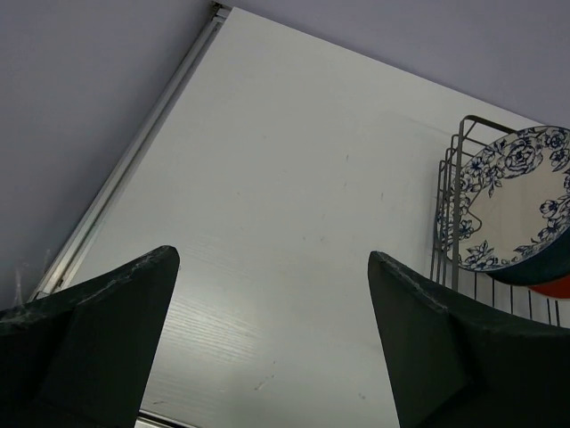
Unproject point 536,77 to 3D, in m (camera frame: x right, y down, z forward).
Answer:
(0.471, -0.262, 0.647)

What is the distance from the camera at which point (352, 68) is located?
0.676 meters

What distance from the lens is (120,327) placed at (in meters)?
0.101

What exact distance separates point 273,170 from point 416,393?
0.472 meters

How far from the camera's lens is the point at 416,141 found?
2.070ft

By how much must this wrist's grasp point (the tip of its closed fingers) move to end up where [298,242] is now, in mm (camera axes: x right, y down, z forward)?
(26, 20, 356)

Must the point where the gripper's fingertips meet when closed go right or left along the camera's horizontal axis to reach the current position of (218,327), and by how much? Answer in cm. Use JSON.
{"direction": "left", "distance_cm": 7.7}

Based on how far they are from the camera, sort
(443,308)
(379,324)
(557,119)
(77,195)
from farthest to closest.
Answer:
(557,119), (77,195), (379,324), (443,308)

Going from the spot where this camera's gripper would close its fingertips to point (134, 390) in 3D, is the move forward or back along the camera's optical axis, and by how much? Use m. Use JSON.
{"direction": "back", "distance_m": 0.039}

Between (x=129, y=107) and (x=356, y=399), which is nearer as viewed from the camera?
(x=356, y=399)

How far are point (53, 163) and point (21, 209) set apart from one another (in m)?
0.065

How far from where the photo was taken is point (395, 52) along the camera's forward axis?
0.683m

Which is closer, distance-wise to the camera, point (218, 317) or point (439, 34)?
point (218, 317)

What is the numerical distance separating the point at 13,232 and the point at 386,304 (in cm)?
43.6

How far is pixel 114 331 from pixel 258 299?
372 mm

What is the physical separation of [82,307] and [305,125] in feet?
1.800

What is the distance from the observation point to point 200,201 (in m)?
0.501

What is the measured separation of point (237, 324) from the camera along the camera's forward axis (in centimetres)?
44.3

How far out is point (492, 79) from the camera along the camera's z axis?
0.673m

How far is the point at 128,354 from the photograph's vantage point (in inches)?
4.18

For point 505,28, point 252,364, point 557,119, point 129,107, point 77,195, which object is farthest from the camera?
point 557,119

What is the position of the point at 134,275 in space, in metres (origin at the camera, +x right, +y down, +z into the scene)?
(-0.048, 0.018, 0.110)

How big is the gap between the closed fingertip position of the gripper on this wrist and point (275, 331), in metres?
0.326

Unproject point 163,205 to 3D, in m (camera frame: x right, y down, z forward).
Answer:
(-0.170, -0.017, 0.488)

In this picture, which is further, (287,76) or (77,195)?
(287,76)

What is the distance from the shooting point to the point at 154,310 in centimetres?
12.6

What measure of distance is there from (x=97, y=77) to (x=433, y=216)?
52.9 centimetres
